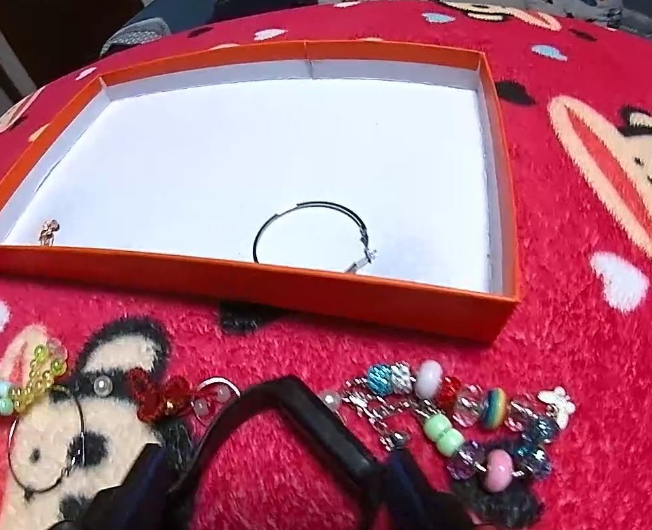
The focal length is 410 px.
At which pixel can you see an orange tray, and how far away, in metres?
[246, 281], 0.140 metres

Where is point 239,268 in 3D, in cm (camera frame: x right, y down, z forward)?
(-2.8, 0.1, 13.3)

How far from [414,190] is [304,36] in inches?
9.17

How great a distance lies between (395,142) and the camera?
21.0 cm

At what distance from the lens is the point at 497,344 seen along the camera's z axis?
13.8 centimetres

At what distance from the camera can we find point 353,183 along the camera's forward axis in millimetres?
193

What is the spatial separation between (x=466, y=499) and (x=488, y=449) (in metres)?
0.02

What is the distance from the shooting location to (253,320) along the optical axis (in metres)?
0.15

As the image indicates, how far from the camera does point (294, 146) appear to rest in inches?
8.51

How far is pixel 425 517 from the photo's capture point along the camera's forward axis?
7.6 cm

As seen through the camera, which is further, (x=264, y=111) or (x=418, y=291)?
(x=264, y=111)

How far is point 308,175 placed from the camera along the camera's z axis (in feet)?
0.66

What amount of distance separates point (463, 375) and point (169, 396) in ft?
0.34

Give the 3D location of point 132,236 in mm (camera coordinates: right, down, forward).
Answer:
(-98, -18, 192)

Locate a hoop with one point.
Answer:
(312,238)

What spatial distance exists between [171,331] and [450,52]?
228mm

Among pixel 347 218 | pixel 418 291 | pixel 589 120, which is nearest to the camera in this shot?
pixel 418 291

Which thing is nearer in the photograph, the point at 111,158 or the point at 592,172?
the point at 592,172

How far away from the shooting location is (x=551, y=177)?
188 millimetres
